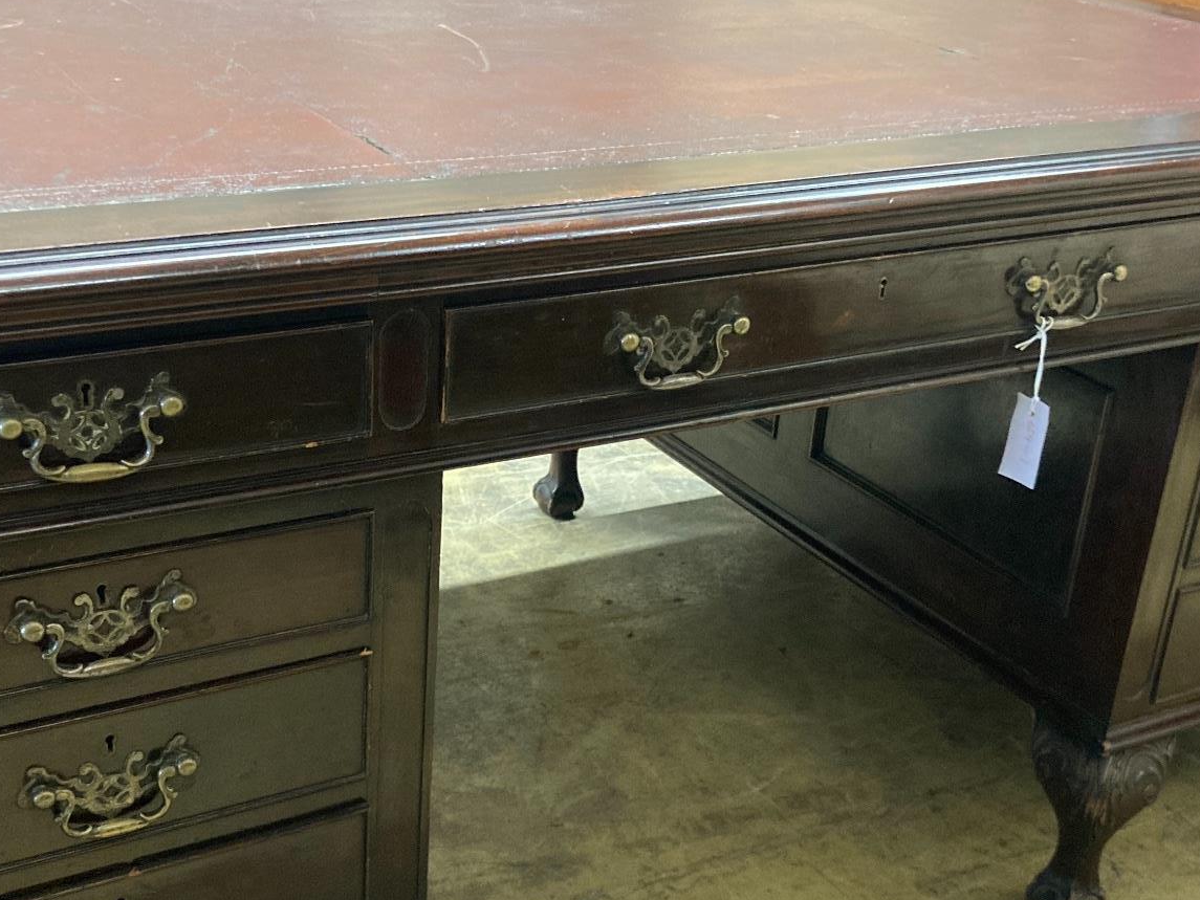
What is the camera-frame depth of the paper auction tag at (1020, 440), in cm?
146.3
